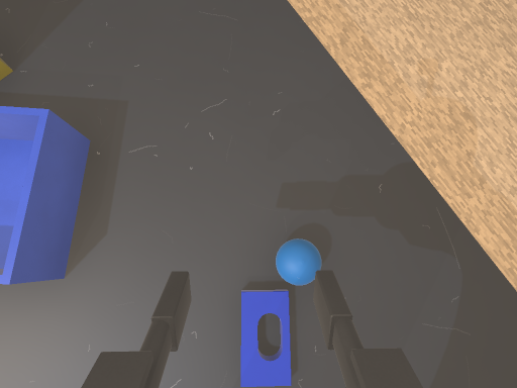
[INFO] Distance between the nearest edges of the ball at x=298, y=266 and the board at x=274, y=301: 0.8 centimetres
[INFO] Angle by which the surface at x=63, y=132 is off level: 90°
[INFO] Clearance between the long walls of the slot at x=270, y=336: 2.1 centimetres
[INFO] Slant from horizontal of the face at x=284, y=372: 0°
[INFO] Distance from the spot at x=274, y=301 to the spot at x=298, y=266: 4.4 centimetres
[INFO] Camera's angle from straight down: 13°
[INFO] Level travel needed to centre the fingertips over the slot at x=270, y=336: 5.3 centimetres
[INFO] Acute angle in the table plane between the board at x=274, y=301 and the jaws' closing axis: 90°
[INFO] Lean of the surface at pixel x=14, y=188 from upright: 90°
